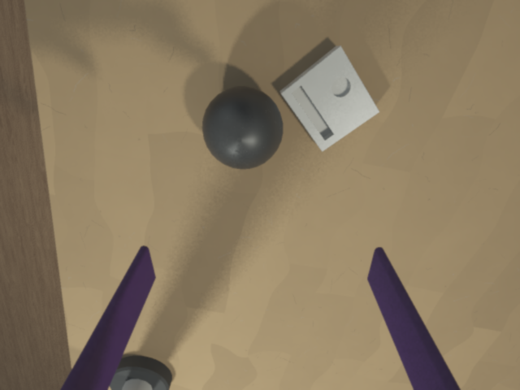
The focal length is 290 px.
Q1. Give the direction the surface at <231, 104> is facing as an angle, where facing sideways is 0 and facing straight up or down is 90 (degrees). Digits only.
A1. 42

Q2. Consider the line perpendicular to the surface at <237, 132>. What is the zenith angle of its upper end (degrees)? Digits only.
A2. 9

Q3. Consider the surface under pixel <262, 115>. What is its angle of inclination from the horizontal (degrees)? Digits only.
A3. 43

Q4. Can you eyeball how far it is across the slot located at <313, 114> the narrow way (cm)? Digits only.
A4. 1

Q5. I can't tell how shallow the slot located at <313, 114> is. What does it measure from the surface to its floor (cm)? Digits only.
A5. 1

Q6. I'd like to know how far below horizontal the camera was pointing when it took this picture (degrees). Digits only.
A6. 64

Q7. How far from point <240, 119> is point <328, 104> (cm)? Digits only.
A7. 9

